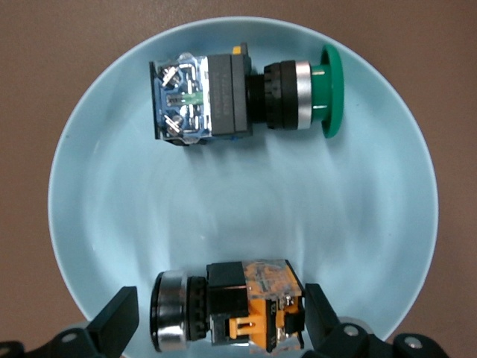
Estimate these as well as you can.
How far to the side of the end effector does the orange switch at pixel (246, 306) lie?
right: 0.5 inches
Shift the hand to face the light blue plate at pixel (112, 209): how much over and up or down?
left: 2.4 inches, then up: 1.9 inches
